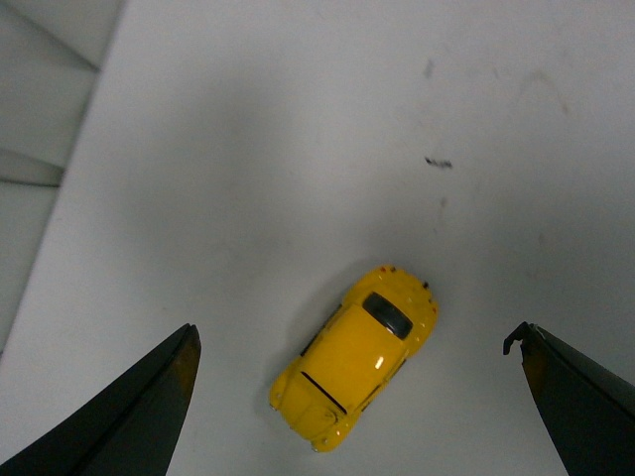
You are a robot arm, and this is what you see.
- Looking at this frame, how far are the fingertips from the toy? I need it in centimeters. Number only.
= 8.5
